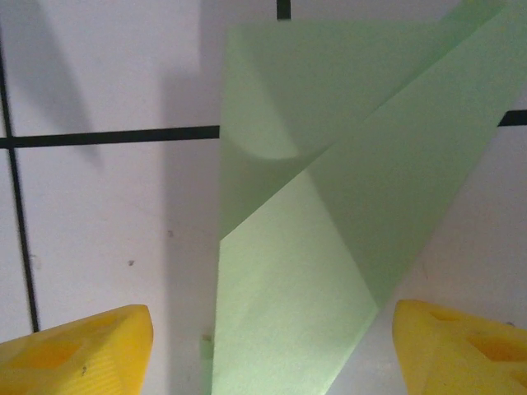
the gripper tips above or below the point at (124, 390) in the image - Above
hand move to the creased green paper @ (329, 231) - Right by 2 cm, then up by 2 cm, then forward by 1 cm
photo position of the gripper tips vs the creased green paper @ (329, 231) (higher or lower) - Lower
